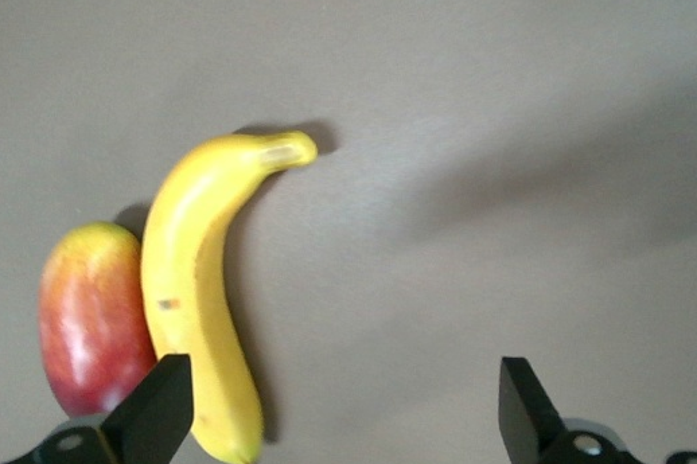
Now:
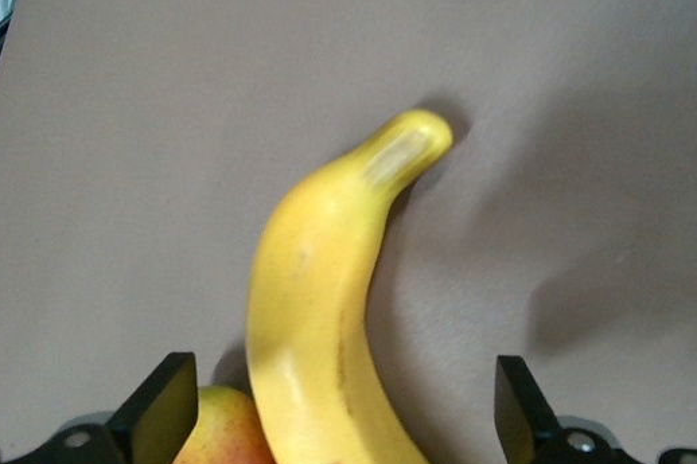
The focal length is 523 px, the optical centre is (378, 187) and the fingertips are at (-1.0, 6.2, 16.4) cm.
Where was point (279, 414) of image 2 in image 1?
[153, 261]
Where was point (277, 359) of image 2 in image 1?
[164, 231]
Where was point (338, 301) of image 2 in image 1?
[214, 216]
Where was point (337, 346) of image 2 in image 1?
[203, 239]
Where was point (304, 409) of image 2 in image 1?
[170, 265]
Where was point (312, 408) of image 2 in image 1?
[175, 266]
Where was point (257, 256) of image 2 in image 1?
[173, 172]
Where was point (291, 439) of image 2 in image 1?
[155, 276]
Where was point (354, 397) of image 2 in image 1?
[201, 269]
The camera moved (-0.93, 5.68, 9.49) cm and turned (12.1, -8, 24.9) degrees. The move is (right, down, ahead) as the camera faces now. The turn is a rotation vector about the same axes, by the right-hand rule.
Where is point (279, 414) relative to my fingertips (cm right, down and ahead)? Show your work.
In image 1: (153, 261)
Lens distortion: small
With the camera's turn undone = (153, 261) rotated by (-12.1, 8, -24.9) degrees = (297, 447)
Parallax in y = 447 - 414 = 33 px
Pixels from centre = 447 - 187 = 260 px
Depth = (focal length × move down - pixels from centre × move ahead) / parallax = (523 × 5.68 - 260 × 9.49) / 33 = (2970.64 - 2467.4) / 33 = 503.24 / 33 = 15.2 cm
Right of the camera = (x - centre x) × depth / focal length = (279 - 378) × 15.2 / 523 = -2.9 cm
Down from the camera = (y - centre y) × depth / focal length = (414 - 187) × 15.2 / 523 = 6.6 cm
From the fingertips = (right, down, depth) - fingertips = (-2.9, 6.6, 15.2) - (-1.0, 6.2, 16.4) = (-1.9, 0.4, -1.2) cm
Would the fingertips close on that exact spot? yes
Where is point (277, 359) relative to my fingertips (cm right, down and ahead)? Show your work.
In image 1: (164, 231)
Lens distortion: small
With the camera's turn undone = (164, 231) rotated by (-12.1, 8, -24.9) degrees = (296, 412)
Parallax in y = 412 - 359 = 53 px
Pixels from centre = 412 - 187 = 225 px
Depth = (focal length × move down - pixels from centre × move ahead) / parallax = (523 × 5.68 - 225 × 9.49) / 53 = (2970.64 - 2135.25) / 53 = 835.39 / 53 = 15.8 cm
Right of the camera = (x - centre x) × depth / focal length = (277 - 378) × 15.8 / 523 = -3.1 cm
Down from the camera = (y - centre y) × depth / focal length = (359 - 187) × 15.8 / 523 = 5.2 cm
From the fingertips = (right, down, depth) - fingertips = (-3.1, 5.2, 15.8) - (-1.0, 6.2, 16.4) = (-2.1, -1.0, -0.6) cm
Would the fingertips close on that exact spot? maybe
